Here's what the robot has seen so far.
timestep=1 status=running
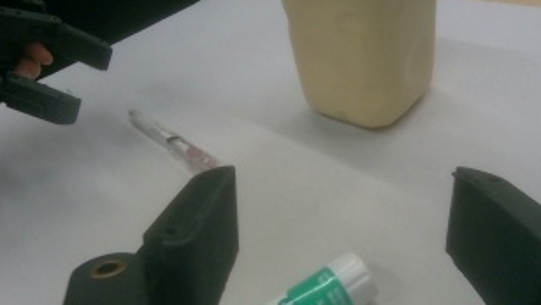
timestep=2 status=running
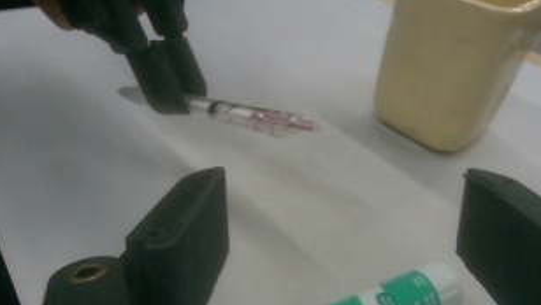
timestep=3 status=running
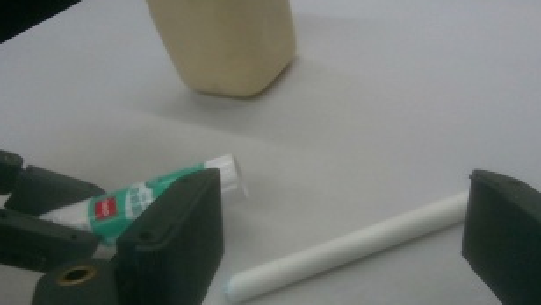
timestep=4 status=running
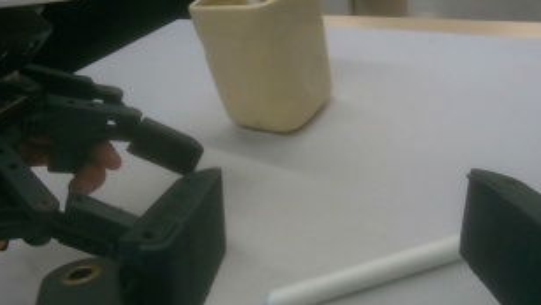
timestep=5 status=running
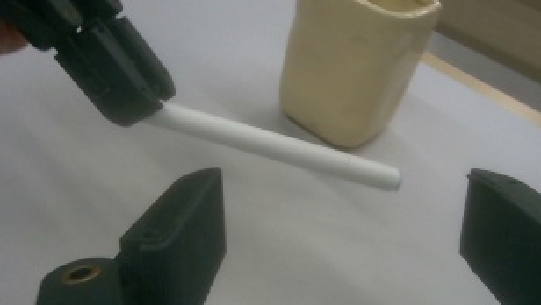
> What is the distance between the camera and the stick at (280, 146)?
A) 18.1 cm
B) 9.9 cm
A
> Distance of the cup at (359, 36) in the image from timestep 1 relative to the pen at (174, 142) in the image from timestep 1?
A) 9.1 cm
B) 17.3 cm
B
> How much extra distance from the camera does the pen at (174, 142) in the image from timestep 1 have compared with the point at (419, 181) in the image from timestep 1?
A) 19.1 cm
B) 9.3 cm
B
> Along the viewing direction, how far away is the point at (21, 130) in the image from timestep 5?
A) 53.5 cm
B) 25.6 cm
B
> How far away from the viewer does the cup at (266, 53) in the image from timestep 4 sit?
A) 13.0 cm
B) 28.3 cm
B
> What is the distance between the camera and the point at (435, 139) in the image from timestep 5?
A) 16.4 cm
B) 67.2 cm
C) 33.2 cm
C
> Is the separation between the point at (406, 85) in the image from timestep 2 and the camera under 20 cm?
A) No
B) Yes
A
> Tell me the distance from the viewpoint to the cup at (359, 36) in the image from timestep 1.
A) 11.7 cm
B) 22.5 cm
B
